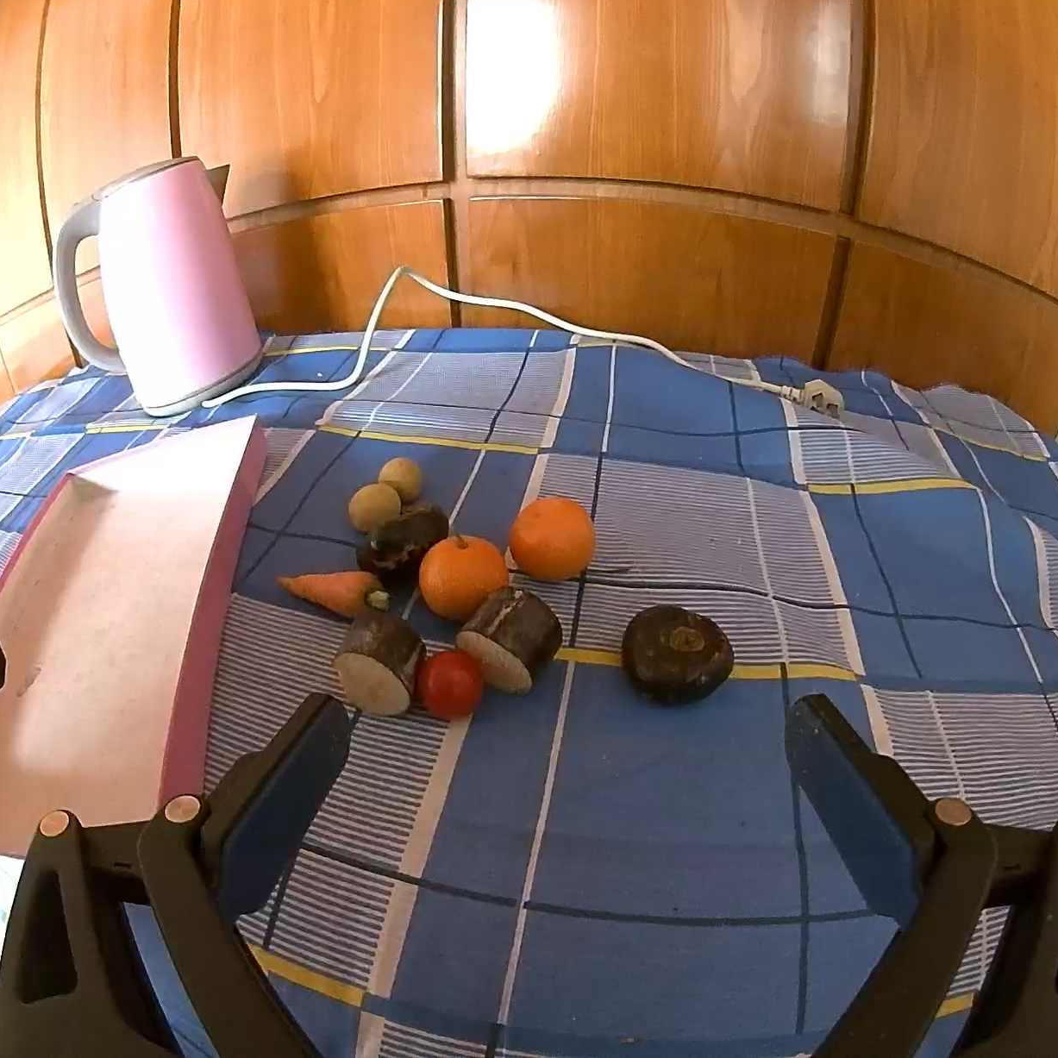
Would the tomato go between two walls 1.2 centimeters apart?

Nope.

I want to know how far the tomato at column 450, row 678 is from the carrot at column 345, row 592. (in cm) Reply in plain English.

A straight line from the tomato at column 450, row 678 to the carrot at column 345, row 592 would be 7 centimeters long.

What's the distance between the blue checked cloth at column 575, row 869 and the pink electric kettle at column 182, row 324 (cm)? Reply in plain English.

The distance separating the blue checked cloth at column 575, row 869 and the pink electric kettle at column 182, row 324 is roughly 51 centimeters.

